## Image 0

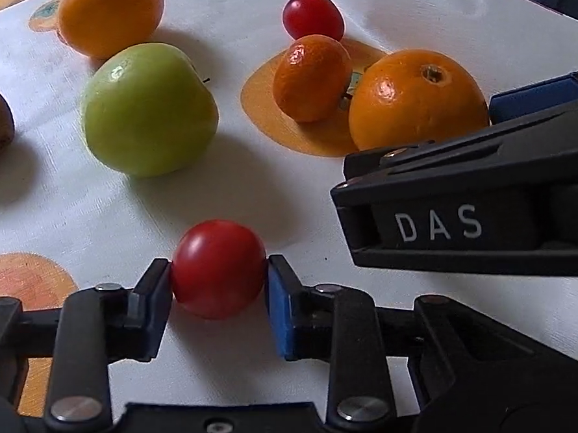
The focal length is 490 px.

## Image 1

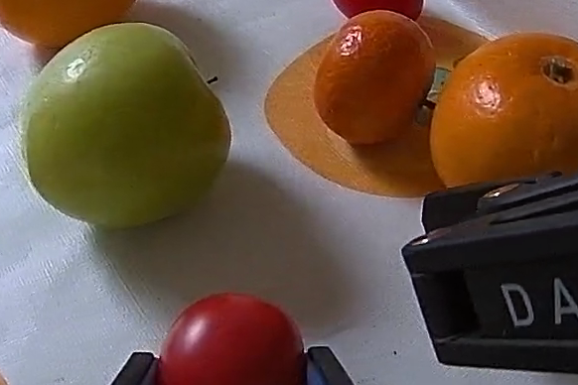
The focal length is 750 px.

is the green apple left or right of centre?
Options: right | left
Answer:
left
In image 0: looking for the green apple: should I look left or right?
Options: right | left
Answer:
left
